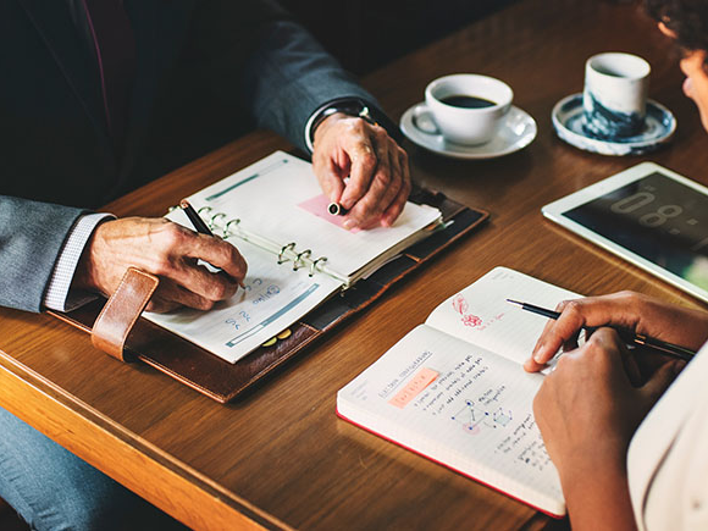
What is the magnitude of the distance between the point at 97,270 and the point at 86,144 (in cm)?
44

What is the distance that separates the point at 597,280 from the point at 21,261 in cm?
80

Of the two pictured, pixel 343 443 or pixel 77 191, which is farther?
pixel 77 191

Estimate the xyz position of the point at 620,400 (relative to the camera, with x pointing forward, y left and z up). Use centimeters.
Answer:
(79, -28, -14)

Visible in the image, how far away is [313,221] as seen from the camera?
1.16 m

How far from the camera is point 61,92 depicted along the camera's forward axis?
51.8 inches

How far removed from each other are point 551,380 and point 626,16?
143cm

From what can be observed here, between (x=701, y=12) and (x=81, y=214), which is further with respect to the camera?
(x=81, y=214)

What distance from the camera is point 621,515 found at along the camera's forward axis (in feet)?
2.35

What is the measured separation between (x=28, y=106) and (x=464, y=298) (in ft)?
2.65

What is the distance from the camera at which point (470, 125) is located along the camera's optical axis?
1337 mm

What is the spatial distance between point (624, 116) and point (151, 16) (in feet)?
2.98

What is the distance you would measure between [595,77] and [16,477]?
47.5 inches

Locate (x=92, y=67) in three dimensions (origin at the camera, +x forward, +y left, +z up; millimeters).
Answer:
(1353, 463, 350)

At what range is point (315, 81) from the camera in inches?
58.0

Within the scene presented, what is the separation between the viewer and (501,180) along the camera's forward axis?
1.32 m

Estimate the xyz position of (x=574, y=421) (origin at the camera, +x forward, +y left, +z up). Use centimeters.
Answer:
(77, -23, -16)

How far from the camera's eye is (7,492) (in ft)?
4.01

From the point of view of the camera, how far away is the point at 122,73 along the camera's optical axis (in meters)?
1.42

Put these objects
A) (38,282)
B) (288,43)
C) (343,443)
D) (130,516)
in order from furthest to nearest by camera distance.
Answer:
(288,43) > (130,516) > (38,282) > (343,443)

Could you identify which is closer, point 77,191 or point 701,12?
point 701,12

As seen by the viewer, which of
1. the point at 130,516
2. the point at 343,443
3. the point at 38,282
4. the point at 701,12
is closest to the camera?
the point at 701,12

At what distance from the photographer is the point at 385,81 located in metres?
1.66
